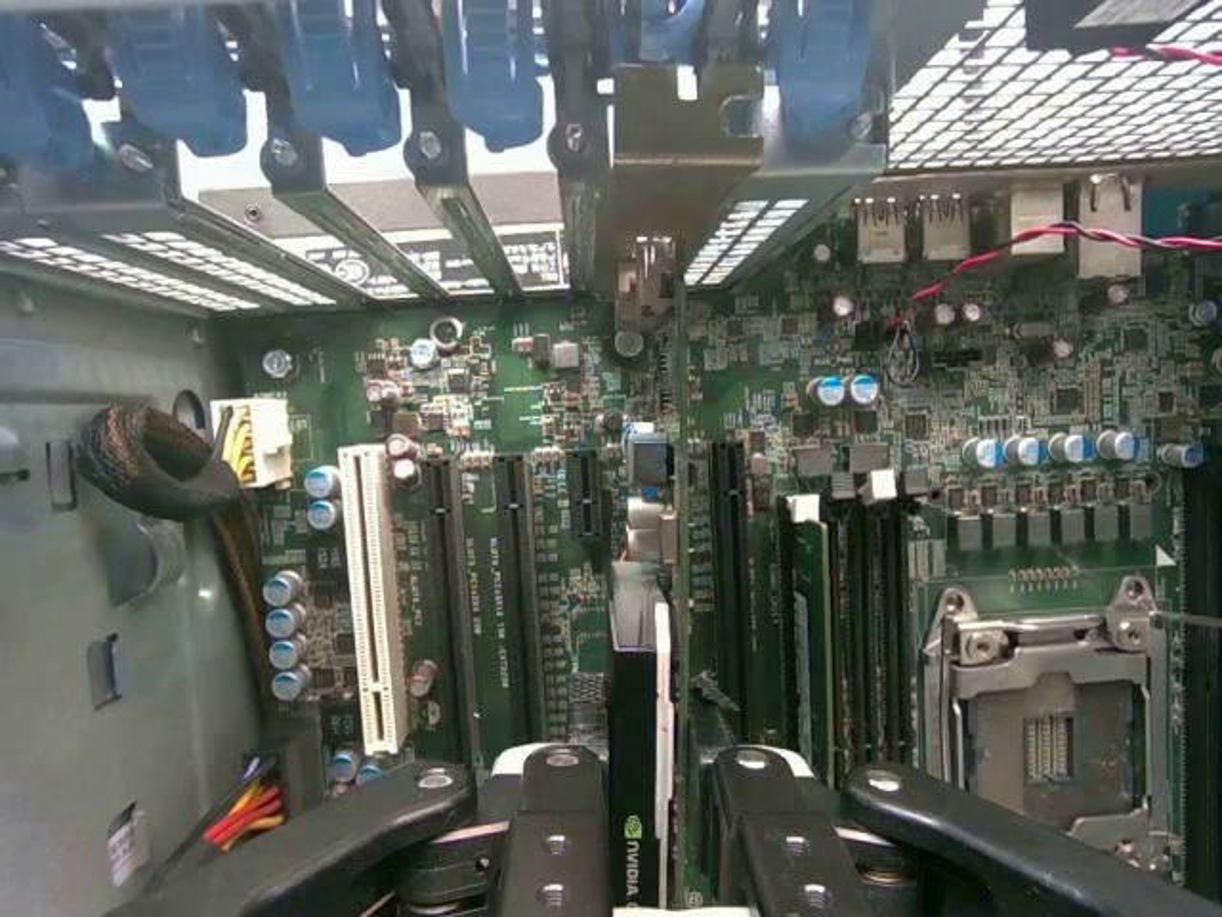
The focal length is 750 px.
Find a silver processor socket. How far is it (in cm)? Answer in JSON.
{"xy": [1041, 707], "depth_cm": 22.4}
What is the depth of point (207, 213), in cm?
11.4
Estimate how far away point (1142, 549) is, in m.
0.225
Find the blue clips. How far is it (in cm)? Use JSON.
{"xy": [489, 75], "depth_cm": 9.3}
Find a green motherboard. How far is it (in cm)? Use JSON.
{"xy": [516, 404], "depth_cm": 21.6}
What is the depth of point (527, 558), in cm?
21.7
